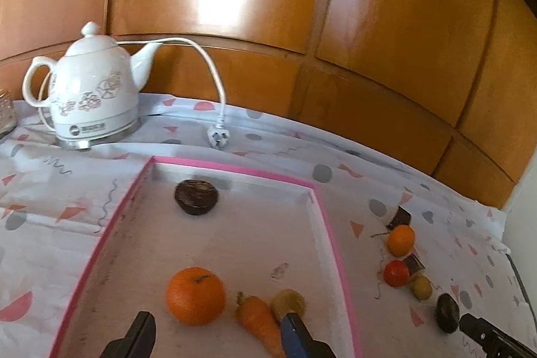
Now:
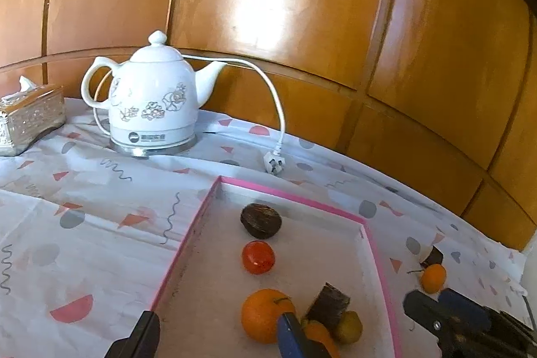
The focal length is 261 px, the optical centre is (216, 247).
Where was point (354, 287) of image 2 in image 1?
[304, 256]
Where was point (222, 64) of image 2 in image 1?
[157, 45]
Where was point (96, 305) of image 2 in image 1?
[35, 301]
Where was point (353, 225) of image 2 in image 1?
[302, 190]
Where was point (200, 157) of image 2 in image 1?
[141, 140]
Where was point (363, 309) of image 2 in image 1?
[314, 278]
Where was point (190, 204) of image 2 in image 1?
[125, 189]
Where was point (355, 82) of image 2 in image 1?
[302, 46]
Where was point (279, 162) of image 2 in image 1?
[222, 135]
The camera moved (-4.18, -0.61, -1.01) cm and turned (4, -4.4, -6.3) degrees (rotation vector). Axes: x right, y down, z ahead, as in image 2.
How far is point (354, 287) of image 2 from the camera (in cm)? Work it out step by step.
Same point in image 1: (304, 256)
Lens distortion: too large to triangulate
Depth ≈ 23.5 cm
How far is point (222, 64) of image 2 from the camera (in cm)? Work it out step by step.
Same point in image 1: (157, 45)
Lens distortion: too large to triangulate
Depth ≈ 33.0 cm
